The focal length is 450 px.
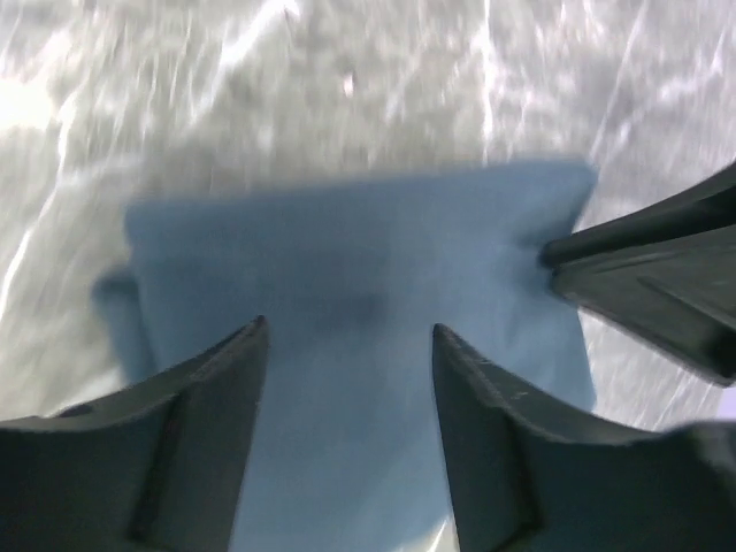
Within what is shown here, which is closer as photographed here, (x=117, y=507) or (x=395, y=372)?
(x=117, y=507)

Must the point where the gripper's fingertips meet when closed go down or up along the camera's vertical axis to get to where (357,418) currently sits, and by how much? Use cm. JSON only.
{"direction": "down", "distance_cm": 5.2}

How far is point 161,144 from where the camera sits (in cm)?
17.0

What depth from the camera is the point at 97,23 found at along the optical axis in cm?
15.1

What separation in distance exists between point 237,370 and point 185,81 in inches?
4.66

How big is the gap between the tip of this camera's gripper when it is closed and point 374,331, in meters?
0.073

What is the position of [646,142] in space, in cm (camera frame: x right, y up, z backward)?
(21.8, 10.6, -34.6)

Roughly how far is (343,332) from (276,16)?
0.138 metres

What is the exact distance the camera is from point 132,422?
2.63 inches

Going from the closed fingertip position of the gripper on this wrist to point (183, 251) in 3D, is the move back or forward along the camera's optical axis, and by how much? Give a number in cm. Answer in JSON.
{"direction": "forward", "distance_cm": 2.6}

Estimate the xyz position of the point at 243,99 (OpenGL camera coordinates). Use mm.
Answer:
(-50, 73, -182)

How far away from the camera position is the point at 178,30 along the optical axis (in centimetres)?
16.4

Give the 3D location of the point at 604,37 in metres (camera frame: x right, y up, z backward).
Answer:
(0.156, 0.158, -0.291)

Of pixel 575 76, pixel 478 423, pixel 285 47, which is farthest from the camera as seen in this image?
pixel 575 76

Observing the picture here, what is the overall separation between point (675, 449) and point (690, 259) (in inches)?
6.69

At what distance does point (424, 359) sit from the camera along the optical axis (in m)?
0.238

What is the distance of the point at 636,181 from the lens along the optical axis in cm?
35.0

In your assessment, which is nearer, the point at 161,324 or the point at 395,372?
the point at 161,324

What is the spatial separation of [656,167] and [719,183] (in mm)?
196

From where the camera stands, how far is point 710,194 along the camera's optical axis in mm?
188

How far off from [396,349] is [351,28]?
15.2 centimetres

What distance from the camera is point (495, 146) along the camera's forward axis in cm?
26.2

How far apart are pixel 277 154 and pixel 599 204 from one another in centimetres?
25.1

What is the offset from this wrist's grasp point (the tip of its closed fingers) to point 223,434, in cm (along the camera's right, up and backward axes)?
(-2.7, -1.9, 4.5)

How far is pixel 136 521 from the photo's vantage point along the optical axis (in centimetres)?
6.9

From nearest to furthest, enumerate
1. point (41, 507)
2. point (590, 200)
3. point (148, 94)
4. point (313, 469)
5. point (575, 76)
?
point (41, 507)
point (148, 94)
point (313, 469)
point (575, 76)
point (590, 200)

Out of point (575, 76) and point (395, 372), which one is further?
point (575, 76)
